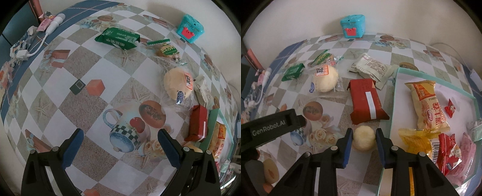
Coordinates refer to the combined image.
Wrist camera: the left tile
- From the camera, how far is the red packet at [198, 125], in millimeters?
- 123 mm
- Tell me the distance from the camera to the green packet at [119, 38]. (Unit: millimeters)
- 141 mm
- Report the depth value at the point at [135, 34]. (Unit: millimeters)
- 148 mm
